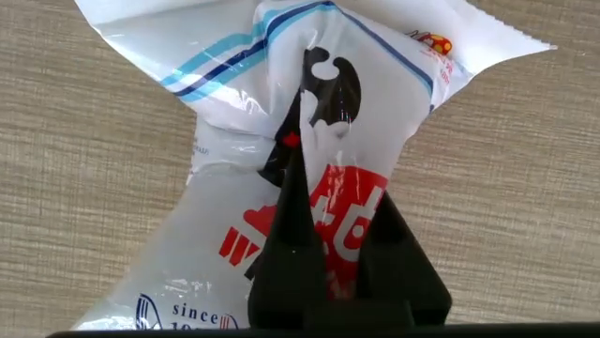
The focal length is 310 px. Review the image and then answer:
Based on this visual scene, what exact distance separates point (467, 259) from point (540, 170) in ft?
0.20

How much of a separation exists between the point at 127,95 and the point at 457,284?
0.650ft

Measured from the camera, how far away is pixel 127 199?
15.8 cm

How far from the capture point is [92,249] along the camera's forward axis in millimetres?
161

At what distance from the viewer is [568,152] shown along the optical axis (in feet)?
0.52

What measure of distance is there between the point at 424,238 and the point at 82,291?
18.4 cm

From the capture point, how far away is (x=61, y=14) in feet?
0.49

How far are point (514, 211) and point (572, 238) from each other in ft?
0.12

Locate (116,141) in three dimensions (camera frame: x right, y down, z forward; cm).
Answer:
(-9.3, -1.3, 15.5)

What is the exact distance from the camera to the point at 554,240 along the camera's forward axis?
163mm

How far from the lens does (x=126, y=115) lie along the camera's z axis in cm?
15.3

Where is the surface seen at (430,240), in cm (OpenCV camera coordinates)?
(6.9, 3.9, 16.2)

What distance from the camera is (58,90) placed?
5.97 inches

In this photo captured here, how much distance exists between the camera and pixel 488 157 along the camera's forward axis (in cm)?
15.9
